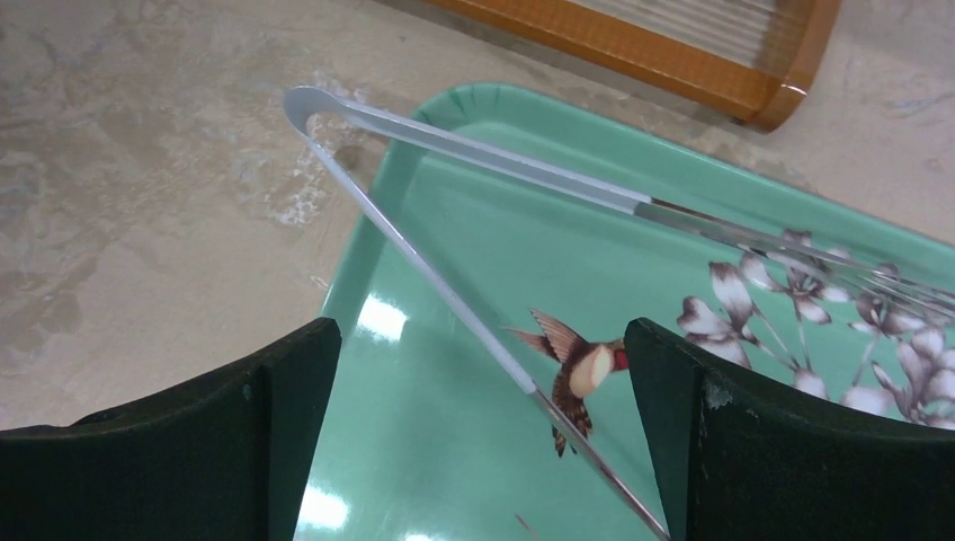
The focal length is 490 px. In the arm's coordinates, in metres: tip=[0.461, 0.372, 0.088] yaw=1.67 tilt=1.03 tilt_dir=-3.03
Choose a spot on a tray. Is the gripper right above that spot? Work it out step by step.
Tray: at (439, 464)
Going straight down, the gripper lands at: (485, 333)
Gap right in the picture ~ -0.020 m
Gap up in the picture ~ -0.056 m
Picture right, in the arm's axes = (cos(yaw), sin(yaw)) = (cos(1.67), sin(1.67)) = (-0.099, 0.995)
Picture up, in the arm's axes = (-sin(yaw), cos(yaw)) = (-0.995, -0.099)
Move = gap right * picture right + gap up * picture up = -0.020 * (-0.099, 0.995) + (-0.056) * (-0.995, -0.099) = (0.058, -0.014) m
Target = tip + move = (0.461, 0.372) + (0.058, -0.014) = (0.519, 0.358) m
Length of the move = sqrt(0.058**2 + (-0.014)**2) = 0.060 m
Lined up (within 0.02 m)? 0.060 >= 0.02, so no
